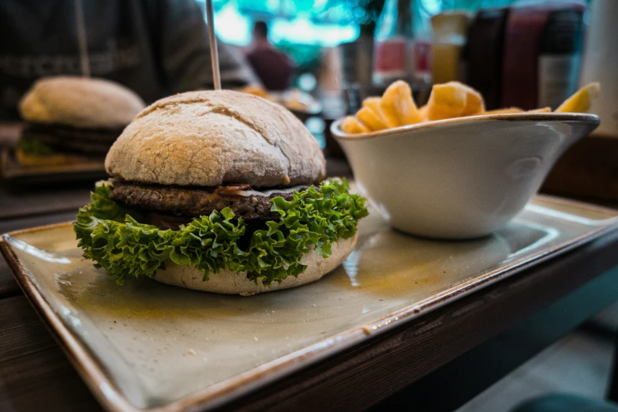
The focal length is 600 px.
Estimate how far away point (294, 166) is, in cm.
30.7
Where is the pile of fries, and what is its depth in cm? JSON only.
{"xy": [440, 106], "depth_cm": 33.6}
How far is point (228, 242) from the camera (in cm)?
27.3
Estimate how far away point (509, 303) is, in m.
0.296
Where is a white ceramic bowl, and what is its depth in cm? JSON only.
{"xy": [458, 170], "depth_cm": 34.5}
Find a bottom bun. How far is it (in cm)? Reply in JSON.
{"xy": [249, 286], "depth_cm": 28.0}
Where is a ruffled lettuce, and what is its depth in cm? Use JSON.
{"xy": [218, 236], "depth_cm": 27.1}
